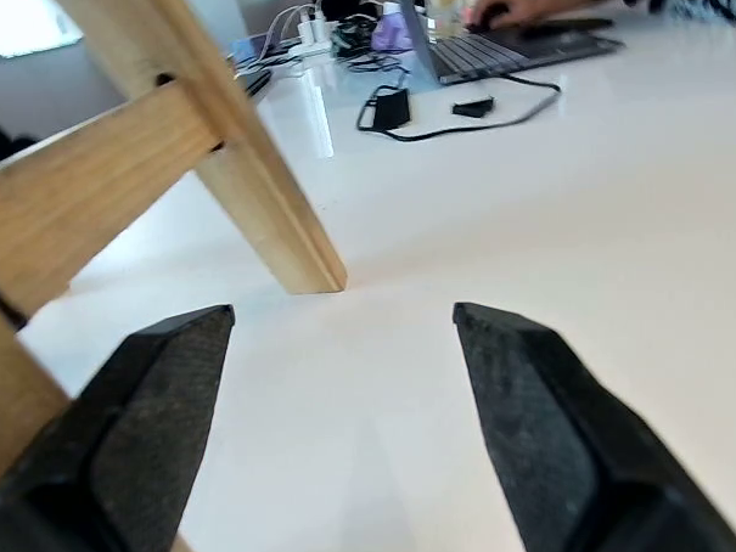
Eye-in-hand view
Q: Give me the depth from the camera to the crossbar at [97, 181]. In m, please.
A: That's 0.101 m.
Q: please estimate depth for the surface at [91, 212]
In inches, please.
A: The camera is 3.8 in from the surface at [91, 212].
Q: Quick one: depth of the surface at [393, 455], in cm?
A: 13.6 cm or so.
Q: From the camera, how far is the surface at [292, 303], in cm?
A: 21.1 cm from the camera.
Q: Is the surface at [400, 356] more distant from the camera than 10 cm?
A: yes
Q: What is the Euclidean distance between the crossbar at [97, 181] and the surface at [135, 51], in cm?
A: Approximately 6.6 cm.
